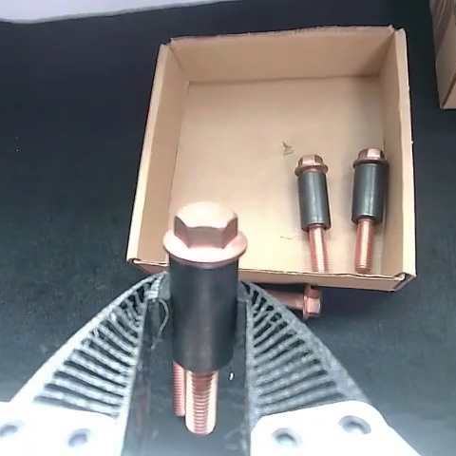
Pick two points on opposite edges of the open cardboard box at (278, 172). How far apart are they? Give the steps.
Actual size ≈ 15.7 cm
Opposite edges: (139, 172), (413, 172)
Apparent size = 413 - 139 = 274 px
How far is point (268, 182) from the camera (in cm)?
27.9
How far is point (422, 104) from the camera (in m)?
0.278
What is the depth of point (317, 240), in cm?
25.5
